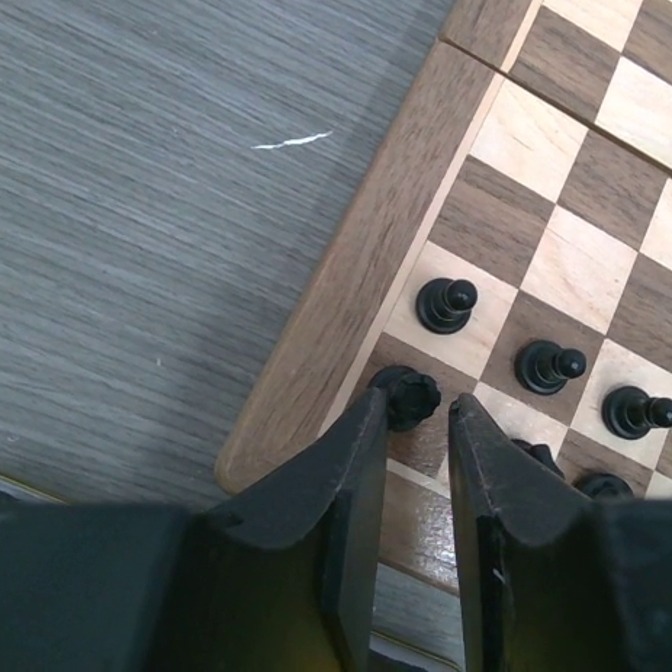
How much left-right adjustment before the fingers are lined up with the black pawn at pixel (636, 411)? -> Right: 63 mm.
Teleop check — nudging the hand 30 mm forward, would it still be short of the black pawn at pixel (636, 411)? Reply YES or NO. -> NO.
